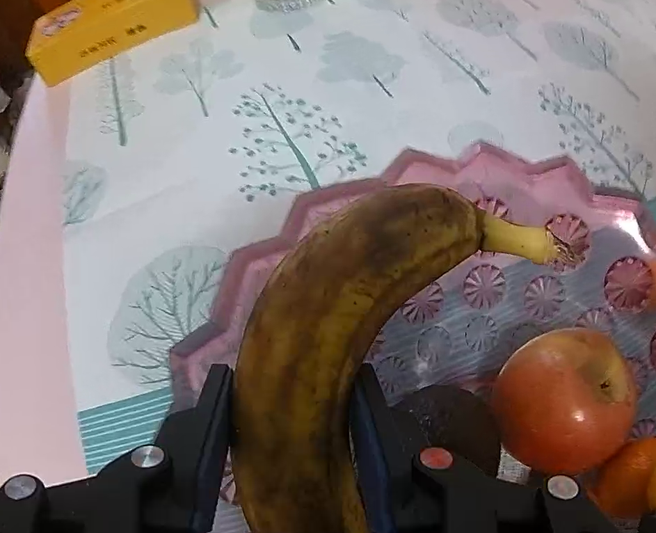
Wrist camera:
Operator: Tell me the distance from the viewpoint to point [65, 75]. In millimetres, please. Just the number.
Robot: 353
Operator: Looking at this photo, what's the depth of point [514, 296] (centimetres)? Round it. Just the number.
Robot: 20
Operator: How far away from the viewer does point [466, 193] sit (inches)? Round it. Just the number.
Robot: 8
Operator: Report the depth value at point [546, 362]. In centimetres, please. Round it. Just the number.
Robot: 15
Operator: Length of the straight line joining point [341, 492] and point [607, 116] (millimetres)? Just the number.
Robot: 357
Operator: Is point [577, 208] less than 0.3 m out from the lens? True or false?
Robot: true
